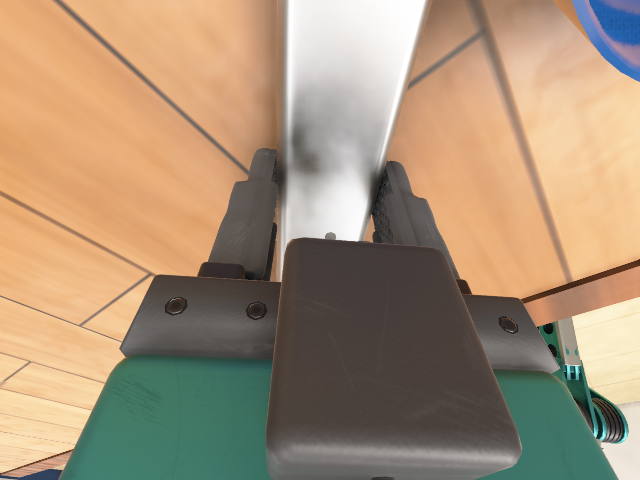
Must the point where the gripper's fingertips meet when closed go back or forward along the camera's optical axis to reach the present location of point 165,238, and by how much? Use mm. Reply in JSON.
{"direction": "forward", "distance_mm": 58}

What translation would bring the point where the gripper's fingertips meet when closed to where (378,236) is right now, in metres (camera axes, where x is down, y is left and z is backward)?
(0.030, -0.024, 0.014)

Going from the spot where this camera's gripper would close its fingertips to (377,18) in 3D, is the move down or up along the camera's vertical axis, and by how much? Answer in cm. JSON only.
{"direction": "up", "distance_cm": 3.9}

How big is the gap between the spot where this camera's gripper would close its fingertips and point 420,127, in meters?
0.056

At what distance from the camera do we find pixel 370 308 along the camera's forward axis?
0.047 metres

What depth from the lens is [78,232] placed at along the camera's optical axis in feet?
0.687

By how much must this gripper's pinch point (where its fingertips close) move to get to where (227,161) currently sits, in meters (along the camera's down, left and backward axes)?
(-0.013, 0.056, -0.016)

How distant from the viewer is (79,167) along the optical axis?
0.569ft

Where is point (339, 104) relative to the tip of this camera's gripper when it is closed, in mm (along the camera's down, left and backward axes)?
(-20, -4, 40)

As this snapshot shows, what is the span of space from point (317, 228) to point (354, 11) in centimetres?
9.2

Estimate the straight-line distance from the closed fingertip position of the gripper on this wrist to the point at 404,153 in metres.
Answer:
0.048

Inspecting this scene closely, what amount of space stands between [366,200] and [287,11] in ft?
0.264

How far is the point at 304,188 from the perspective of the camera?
14.1 cm

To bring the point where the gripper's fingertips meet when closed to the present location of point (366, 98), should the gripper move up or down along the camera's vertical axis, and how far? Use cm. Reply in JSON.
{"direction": "up", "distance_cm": 2.2}

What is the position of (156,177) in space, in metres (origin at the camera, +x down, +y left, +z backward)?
(-0.037, 0.096, -0.178)

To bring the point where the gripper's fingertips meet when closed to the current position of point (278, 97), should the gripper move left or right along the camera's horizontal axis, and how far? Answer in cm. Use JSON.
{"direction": "left", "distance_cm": 2.0}

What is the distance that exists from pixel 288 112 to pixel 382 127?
38 millimetres

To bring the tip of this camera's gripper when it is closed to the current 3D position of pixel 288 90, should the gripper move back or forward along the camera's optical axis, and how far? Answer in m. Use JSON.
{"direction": "back", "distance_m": 0.044}

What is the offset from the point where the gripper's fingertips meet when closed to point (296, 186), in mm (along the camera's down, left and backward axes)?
(6, 15, 15)

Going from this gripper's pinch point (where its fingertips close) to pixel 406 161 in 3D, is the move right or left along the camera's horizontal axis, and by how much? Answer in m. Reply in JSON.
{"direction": "right", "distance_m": 0.045}
